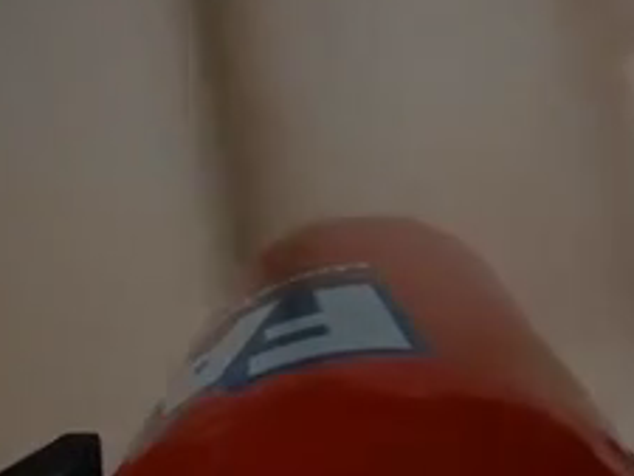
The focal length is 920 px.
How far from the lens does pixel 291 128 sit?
0.897ft

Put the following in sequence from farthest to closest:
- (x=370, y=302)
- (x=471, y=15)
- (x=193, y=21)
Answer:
(x=471, y=15) → (x=193, y=21) → (x=370, y=302)

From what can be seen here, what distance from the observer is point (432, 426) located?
77 mm

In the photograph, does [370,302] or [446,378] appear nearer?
[446,378]

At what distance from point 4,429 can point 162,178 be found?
3.23 inches

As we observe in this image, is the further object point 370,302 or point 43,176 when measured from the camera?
point 43,176

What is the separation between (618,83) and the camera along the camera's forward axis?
26.0 cm

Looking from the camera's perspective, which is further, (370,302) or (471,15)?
(471,15)

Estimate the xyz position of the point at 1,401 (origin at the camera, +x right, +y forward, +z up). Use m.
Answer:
(-0.086, 0.243, -0.045)

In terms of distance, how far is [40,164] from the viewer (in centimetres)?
24.0

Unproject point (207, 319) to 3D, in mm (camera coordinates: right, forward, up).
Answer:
(-29, 235, -21)

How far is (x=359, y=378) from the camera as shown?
0.271 ft

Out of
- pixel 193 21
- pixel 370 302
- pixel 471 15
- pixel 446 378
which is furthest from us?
pixel 471 15

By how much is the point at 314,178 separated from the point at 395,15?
5.2 cm

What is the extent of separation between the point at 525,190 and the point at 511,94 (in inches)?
1.07

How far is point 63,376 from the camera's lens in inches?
9.47

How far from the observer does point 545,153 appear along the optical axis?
0.263m

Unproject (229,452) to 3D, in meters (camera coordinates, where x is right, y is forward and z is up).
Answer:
(-0.008, 0.081, -0.019)

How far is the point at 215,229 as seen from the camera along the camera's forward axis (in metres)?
0.236

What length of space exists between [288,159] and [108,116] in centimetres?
5.9

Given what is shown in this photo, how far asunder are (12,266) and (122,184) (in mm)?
38

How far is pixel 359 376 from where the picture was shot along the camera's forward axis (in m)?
0.083

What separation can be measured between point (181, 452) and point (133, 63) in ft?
0.553
